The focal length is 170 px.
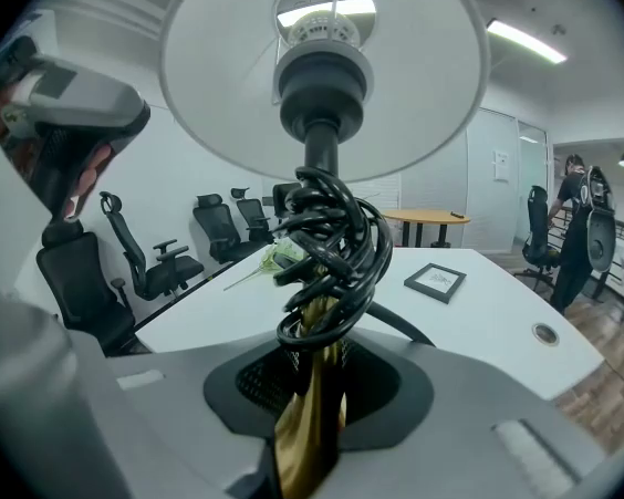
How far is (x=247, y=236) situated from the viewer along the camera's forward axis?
252.6 cm

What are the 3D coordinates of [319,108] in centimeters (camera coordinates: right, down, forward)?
(0.3, -9.0, 8.8)

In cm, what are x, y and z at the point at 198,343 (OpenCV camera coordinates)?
(-19.6, 16.0, 23.9)

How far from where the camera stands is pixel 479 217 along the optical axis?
5.760 feet

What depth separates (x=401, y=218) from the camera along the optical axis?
1.42 meters

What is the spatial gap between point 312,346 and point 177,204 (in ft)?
6.97

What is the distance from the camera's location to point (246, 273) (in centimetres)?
48.3

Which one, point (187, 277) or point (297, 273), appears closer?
point (297, 273)

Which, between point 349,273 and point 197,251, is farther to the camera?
point 197,251

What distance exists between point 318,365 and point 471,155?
298.1cm

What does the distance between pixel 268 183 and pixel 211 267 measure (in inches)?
61.94

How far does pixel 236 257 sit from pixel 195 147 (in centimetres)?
143.0

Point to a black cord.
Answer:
(328, 255)

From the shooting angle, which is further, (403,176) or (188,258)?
(403,176)

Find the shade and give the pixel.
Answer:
(222,72)

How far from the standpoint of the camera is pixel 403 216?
1.51 meters

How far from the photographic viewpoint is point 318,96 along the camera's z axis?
8.3cm

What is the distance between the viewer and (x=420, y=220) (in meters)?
1.28

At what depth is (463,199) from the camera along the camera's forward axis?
5.841ft
